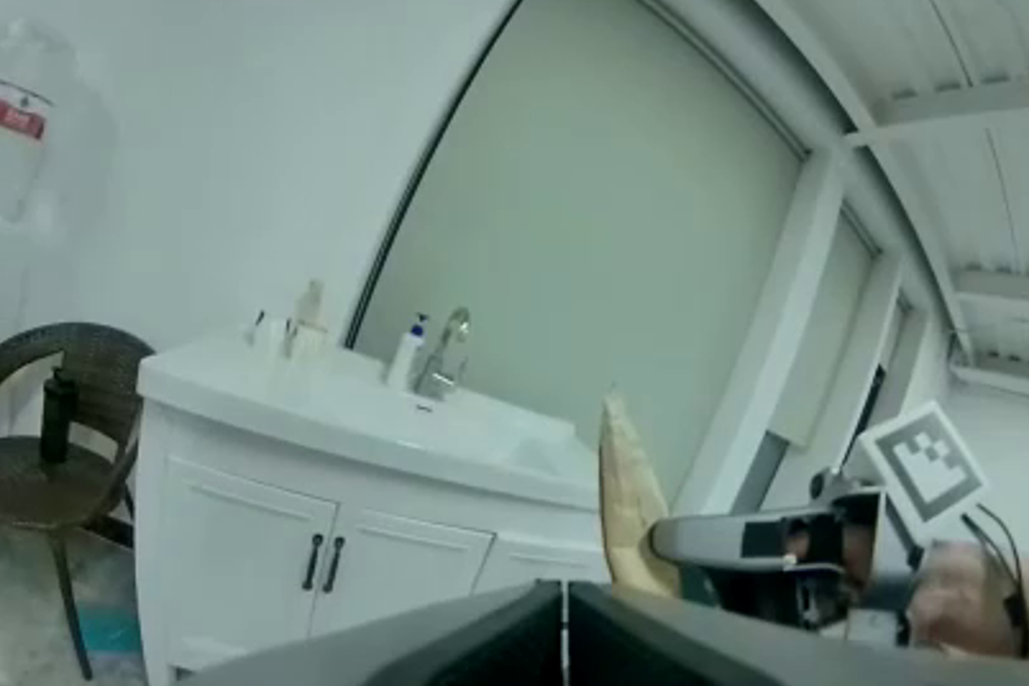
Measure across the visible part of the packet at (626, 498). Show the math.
Actual size ≈ 4.0 cm
Edge pixels: (599, 504), (662, 492)
Size in pixels = √((662 - 599)² + (504 - 492)²) = 64 px
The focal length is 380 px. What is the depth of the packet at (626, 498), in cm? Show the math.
Distance from the camera = focal length · actual size / size in pixels = 380 · 4.0 / 64 = 23.8 cm
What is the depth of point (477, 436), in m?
0.999
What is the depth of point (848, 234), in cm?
204.8
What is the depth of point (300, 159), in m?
0.754
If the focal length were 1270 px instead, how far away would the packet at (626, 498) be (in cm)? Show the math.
Distance from the camera = focal length · actual size / size in pixels = 1270 · 4.0 / 64 = 79.4 cm
